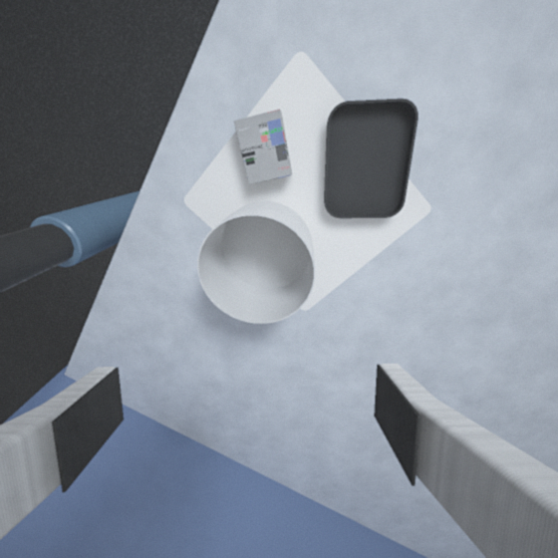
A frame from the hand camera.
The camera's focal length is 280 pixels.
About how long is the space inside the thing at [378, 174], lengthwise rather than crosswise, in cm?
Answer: 14.2
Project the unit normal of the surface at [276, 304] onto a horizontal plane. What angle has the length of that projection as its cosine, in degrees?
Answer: 1
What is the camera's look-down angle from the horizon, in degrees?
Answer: 64
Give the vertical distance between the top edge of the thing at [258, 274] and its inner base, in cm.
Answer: 10.1
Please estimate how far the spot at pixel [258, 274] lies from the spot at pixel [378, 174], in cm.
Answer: 24.0
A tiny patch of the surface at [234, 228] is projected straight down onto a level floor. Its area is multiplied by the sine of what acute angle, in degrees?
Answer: 90
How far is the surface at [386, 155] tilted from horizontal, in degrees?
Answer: 0
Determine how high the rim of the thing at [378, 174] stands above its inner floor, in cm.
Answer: 1.5
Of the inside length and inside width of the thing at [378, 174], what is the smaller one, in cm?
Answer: 10.7
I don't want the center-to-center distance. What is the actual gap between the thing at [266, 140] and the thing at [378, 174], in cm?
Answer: 4.7
